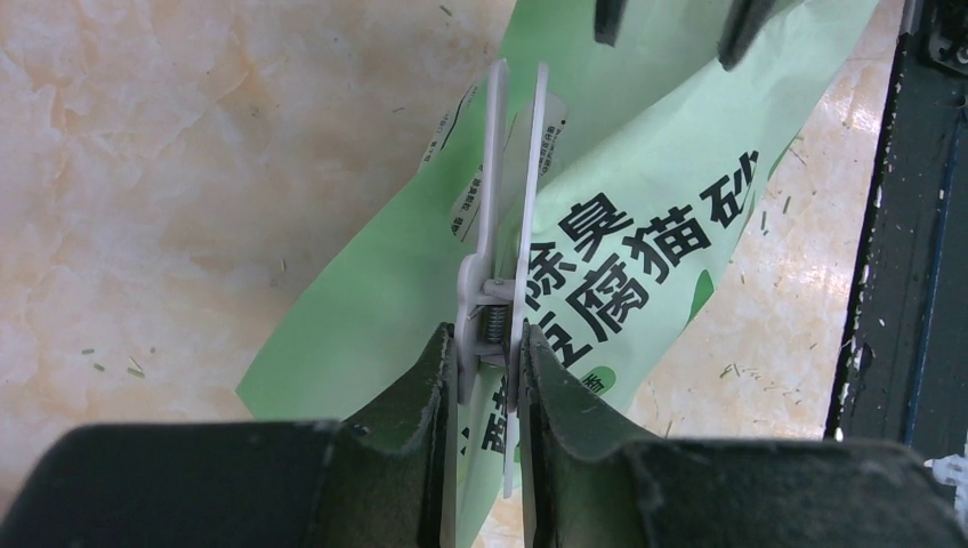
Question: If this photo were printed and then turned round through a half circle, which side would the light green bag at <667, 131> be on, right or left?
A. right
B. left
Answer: B. left

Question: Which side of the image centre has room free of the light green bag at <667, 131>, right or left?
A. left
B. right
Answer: A. left

